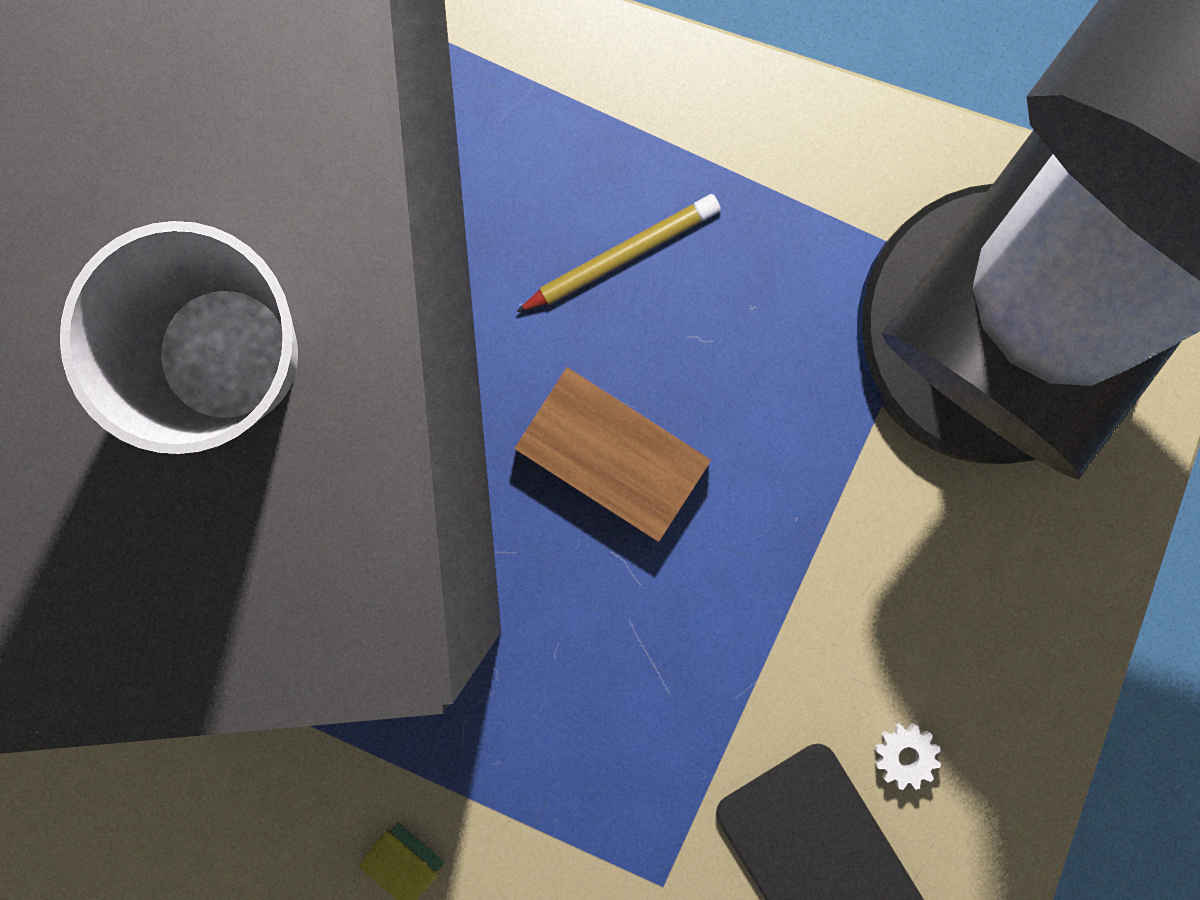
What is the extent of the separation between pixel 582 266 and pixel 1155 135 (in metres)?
0.826

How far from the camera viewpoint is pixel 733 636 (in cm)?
138.7

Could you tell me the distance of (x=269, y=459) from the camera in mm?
929

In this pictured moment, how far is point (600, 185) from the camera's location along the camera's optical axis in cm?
139.0

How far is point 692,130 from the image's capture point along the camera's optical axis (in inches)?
54.77

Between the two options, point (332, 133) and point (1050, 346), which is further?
point (1050, 346)

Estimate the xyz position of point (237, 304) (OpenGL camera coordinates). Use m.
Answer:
(-0.124, 0.050, -0.926)

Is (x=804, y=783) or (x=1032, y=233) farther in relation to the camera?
(x=804, y=783)

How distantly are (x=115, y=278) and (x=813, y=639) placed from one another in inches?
24.48

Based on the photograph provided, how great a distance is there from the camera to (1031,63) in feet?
6.929

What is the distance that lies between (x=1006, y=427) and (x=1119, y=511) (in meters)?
0.217

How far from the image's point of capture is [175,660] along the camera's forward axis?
3.045 feet

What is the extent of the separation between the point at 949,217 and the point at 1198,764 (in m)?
0.881

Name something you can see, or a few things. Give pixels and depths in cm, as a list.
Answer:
- gear [917,766]: 137.2 cm
- pen [623,252]: 138.0 cm

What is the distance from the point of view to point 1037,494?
138.9cm

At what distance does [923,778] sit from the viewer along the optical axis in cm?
137.2

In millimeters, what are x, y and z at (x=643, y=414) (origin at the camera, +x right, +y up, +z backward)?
(22, 18, -1389)

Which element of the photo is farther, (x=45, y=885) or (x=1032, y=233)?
(x=45, y=885)
